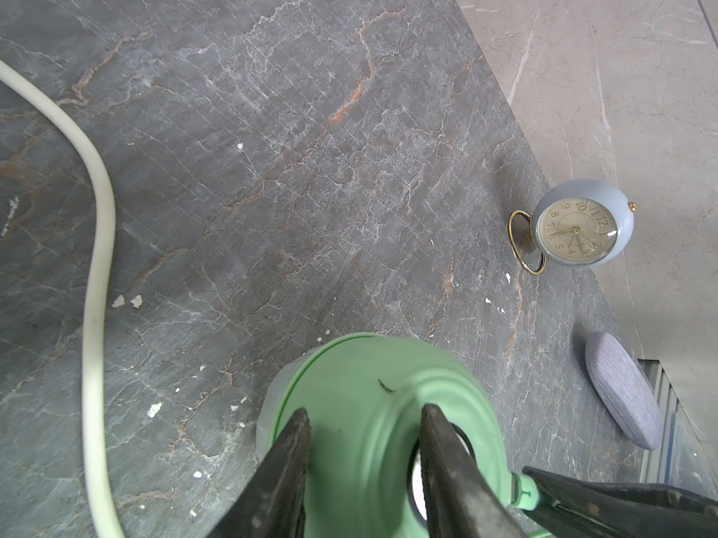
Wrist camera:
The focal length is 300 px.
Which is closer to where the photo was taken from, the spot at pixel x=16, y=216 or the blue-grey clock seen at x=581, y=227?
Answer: spot at pixel x=16, y=216
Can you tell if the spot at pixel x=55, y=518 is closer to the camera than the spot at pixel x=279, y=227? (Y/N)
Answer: Y
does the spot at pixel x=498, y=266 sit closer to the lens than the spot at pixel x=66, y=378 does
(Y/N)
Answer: N
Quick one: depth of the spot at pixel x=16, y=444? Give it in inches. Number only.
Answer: 5.1
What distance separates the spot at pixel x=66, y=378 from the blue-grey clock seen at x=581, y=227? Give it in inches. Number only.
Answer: 15.7
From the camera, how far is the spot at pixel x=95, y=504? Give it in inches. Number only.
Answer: 5.3
